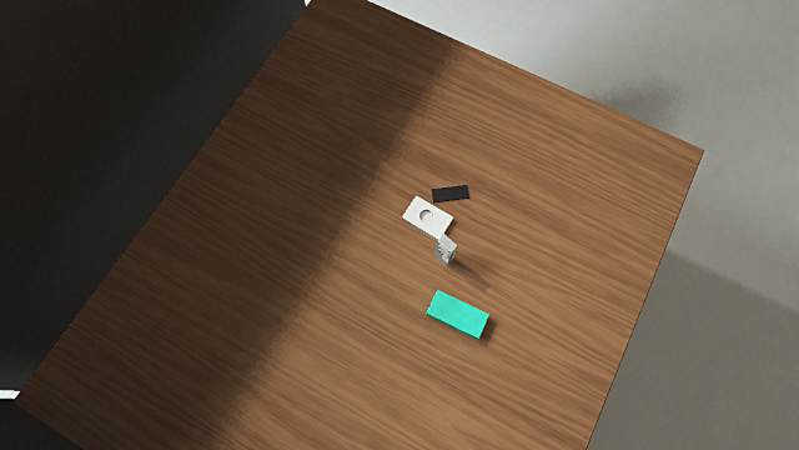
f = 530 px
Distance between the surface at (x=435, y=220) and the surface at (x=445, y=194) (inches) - 2 inches
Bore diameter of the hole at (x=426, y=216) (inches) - 1 inch
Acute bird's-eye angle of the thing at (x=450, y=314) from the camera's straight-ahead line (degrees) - 64 degrees
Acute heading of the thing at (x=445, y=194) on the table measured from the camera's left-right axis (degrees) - 8 degrees
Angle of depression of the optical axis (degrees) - 71 degrees
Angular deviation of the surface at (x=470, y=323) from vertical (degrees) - 90 degrees
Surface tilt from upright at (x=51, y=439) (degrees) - 0 degrees
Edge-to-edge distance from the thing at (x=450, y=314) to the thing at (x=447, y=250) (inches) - 2 inches
